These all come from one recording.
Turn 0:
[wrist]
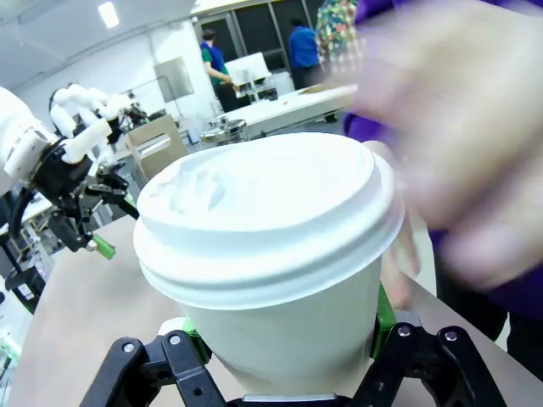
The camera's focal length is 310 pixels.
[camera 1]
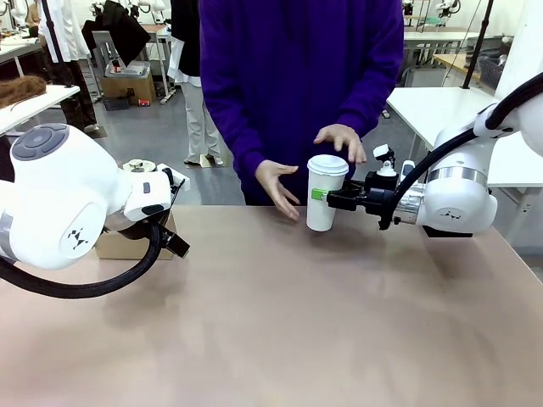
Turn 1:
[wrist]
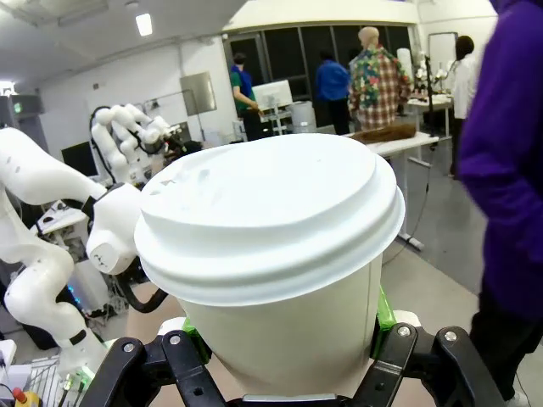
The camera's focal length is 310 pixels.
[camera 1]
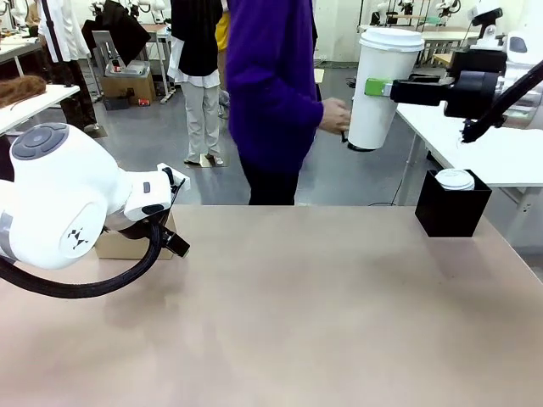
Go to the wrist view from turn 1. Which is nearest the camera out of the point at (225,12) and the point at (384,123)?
the point at (384,123)
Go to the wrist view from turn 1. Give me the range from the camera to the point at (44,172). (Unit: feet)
1.6 feet
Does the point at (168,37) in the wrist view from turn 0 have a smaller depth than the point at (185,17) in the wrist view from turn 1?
no
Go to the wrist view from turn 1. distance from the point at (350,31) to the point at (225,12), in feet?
11.4 feet
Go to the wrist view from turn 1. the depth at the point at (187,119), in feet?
19.5 feet
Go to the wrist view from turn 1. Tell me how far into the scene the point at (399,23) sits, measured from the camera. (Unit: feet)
19.8 feet
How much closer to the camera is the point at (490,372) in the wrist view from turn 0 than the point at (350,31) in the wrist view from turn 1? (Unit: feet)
19.9 feet
